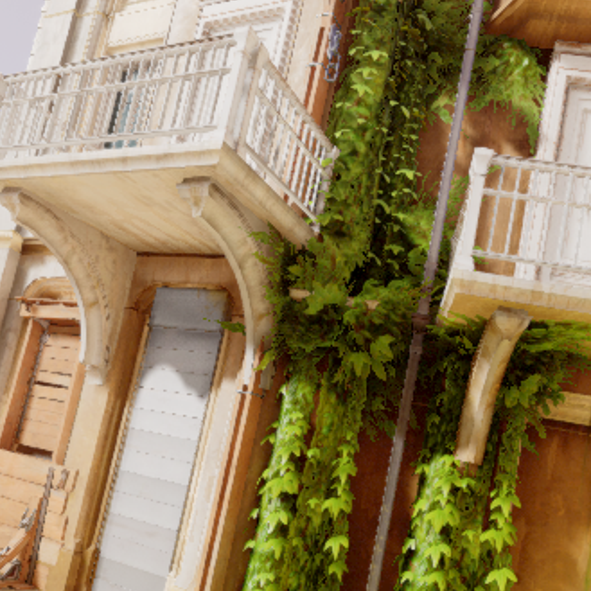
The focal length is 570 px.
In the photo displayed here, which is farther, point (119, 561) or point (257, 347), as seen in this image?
point (119, 561)

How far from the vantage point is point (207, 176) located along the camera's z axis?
553cm

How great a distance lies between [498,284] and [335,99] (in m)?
3.64

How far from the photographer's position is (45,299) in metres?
8.65

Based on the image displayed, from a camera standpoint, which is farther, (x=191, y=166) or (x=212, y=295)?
(x=212, y=295)

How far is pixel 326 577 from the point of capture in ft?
18.5

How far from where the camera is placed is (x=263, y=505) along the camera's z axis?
5.86m

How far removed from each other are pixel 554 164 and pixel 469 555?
3797mm

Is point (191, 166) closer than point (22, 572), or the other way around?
point (191, 166)

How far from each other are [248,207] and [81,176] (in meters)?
1.69

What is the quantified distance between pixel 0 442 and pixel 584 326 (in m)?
7.84

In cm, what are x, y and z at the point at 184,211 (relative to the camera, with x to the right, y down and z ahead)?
(-114, -82, 644)

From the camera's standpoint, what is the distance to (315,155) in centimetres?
680

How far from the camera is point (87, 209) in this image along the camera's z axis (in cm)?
707

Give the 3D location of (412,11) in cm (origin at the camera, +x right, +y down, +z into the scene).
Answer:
(150, -342, 785)

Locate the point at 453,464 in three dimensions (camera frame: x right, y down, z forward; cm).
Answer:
(167, 178, 572)

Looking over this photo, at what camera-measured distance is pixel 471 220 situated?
16.2 feet

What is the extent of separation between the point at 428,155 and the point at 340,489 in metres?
4.19

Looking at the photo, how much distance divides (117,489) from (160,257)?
309 centimetres

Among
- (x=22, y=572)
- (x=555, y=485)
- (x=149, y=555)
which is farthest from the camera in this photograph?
(x=22, y=572)

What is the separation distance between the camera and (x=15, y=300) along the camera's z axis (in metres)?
9.21

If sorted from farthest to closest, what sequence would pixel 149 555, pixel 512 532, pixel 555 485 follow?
pixel 149 555 > pixel 555 485 > pixel 512 532

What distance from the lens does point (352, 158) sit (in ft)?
23.2
